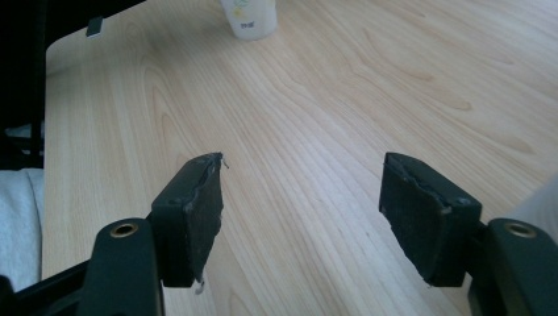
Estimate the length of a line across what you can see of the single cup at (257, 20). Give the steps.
Real size ~ 5.4 cm
Endpoints: (228, 20), (277, 20)
Size in the image = 277 - 228 = 49 px
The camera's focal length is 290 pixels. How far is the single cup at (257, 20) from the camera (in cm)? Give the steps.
Distance = focal length * real size / size in the image = 290 * 5.4 / 49 = 32.0 cm
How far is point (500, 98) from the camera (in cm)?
22.4
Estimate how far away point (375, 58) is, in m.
0.274
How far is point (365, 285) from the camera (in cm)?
17.0
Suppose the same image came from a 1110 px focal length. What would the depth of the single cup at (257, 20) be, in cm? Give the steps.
Distance = focal length * real size / size in the image = 1110 * 5.4 / 49 = 122.3 cm
